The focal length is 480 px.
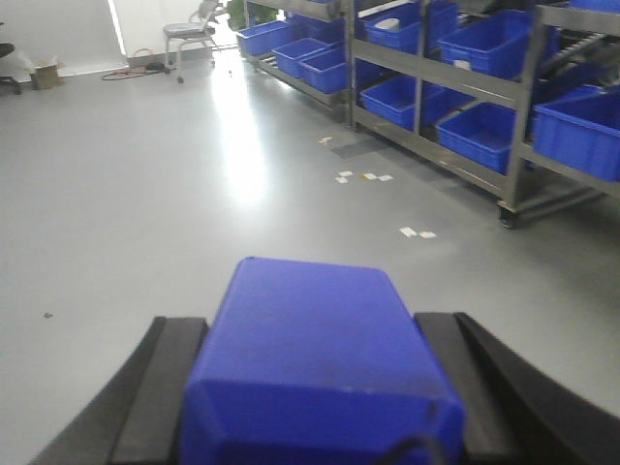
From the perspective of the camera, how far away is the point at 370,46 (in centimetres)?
271.5

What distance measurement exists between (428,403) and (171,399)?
44 millimetres

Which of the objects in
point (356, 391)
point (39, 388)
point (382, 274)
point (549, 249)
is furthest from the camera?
point (549, 249)

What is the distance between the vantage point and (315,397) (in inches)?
2.93

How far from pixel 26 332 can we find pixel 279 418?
74.71 inches

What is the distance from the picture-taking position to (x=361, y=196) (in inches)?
93.44

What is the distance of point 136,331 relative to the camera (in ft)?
5.377

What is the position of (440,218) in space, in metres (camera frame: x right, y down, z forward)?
(0.584, 0.010, 2.128)

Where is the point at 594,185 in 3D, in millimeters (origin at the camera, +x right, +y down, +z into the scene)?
(936, -100, 1584)

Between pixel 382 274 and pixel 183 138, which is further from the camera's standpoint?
pixel 183 138

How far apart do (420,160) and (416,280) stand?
108.4cm

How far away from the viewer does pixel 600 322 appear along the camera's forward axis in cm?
151.7

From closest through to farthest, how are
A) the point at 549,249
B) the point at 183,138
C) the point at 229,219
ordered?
1. the point at 549,249
2. the point at 229,219
3. the point at 183,138

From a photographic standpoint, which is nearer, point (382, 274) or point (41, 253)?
point (382, 274)

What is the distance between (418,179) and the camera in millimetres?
2480

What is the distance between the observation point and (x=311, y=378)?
7.8cm

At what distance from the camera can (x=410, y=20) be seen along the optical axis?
8.849ft

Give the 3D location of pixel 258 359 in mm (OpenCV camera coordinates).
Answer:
(-9, 25, 82)

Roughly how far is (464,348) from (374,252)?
6.077 feet

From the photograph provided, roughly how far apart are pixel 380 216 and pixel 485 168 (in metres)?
0.509

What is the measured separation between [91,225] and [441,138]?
5.683 feet

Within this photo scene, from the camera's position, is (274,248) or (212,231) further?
(212,231)

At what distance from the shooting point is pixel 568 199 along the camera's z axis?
7.024 feet
